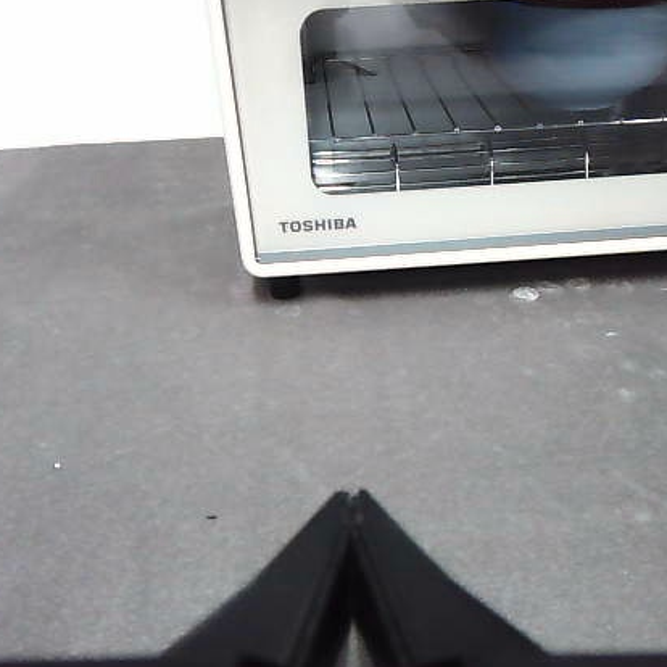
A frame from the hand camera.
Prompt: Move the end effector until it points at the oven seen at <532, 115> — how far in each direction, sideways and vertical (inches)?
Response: 3.6 inches right, 2.4 inches up.

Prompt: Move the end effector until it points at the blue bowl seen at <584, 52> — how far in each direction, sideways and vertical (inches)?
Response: 4.4 inches right, 3.5 inches up.

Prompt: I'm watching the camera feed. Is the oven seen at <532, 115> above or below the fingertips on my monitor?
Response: Above.

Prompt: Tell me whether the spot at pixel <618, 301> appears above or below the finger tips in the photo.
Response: Above.

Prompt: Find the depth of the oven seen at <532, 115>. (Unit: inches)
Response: Roughly 14.5 inches.

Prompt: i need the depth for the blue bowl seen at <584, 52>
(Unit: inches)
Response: Roughly 13.9 inches.

